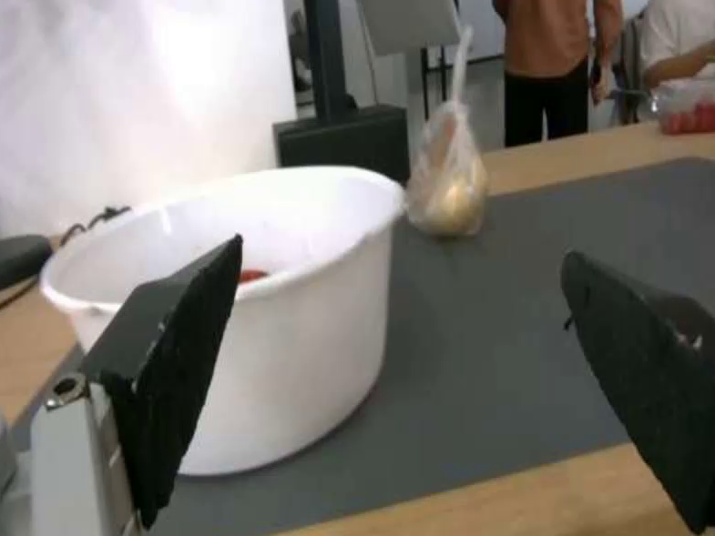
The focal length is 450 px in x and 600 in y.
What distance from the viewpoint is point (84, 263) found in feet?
0.998

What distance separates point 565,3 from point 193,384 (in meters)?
1.993

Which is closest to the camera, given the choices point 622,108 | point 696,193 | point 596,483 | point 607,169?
point 596,483

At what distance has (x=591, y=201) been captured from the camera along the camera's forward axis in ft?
1.768

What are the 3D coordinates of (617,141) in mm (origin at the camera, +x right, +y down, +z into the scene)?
(456, -167, 765)

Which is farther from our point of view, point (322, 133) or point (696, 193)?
point (322, 133)

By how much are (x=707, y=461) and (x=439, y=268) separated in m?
0.365

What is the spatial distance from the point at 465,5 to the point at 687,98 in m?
2.223

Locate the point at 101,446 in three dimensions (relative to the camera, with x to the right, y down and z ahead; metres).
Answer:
(-0.041, 0.021, 0.071)

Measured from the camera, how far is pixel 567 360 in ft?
0.985

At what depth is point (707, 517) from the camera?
0.080 metres

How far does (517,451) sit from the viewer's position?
24.4 cm

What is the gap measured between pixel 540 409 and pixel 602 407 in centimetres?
3.6

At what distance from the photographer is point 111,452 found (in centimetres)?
7.7

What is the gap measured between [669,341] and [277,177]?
35.2 cm

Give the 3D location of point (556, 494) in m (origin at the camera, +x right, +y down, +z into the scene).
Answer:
(0.100, 0.085, 0.219)

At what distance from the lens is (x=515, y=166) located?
0.718 metres

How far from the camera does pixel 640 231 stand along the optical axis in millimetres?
446

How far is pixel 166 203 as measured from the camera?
0.379m

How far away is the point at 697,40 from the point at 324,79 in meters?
1.837

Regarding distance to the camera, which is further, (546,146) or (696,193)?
(546,146)

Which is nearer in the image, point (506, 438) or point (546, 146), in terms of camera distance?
point (506, 438)

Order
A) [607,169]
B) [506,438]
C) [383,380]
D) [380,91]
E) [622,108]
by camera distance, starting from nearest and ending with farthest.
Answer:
[506,438], [383,380], [607,169], [622,108], [380,91]
